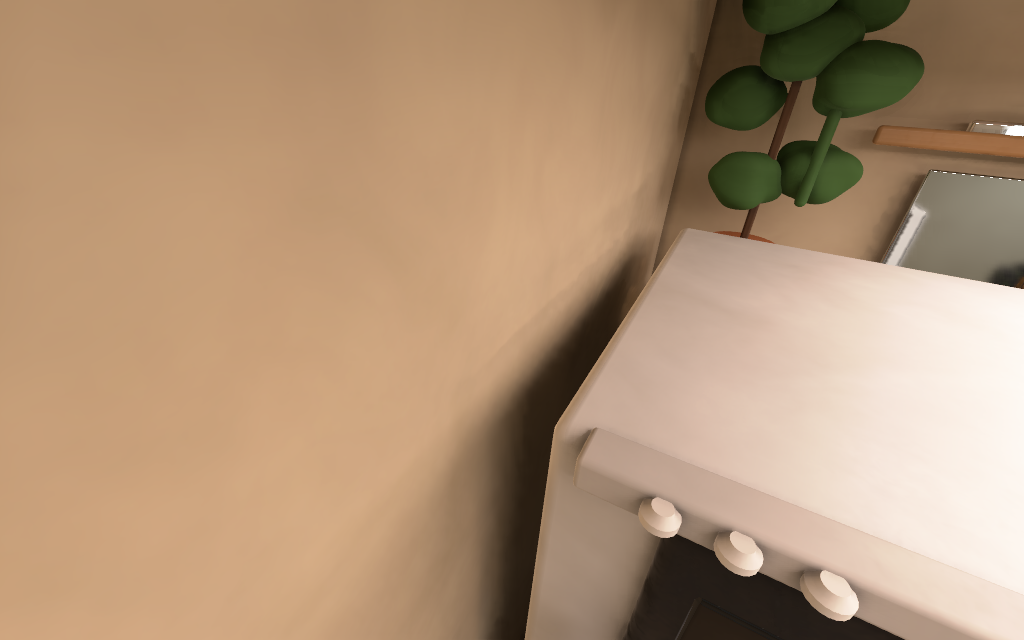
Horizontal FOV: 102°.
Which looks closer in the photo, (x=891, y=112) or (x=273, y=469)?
(x=273, y=469)

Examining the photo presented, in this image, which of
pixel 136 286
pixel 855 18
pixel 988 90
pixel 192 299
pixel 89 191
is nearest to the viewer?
pixel 89 191

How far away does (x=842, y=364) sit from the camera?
32.27 inches

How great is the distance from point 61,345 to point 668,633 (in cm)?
79.1

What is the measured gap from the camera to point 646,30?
1.014 meters

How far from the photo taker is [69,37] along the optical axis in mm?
200

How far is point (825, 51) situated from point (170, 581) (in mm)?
1910

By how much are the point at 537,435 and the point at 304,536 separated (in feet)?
2.584

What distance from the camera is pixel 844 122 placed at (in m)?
1.752

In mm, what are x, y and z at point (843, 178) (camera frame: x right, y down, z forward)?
(1173, -501, 1472)

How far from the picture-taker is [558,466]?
2.172 ft

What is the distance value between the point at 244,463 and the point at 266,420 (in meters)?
0.038

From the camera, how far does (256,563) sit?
394 mm

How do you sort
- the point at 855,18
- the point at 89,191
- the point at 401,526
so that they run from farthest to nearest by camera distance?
the point at 855,18 → the point at 401,526 → the point at 89,191

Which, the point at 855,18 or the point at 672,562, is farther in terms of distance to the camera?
the point at 855,18

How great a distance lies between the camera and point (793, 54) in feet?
4.411

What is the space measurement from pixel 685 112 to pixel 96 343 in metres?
2.147

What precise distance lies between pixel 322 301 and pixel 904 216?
2281mm

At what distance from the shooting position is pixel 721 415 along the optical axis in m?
0.670

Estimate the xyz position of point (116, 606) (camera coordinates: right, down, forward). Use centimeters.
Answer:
(-27.8, 20.2, 29.2)

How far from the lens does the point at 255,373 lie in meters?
0.338

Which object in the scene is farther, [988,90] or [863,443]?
[988,90]

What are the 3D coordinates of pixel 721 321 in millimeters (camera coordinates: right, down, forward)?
(478, 3, 949)
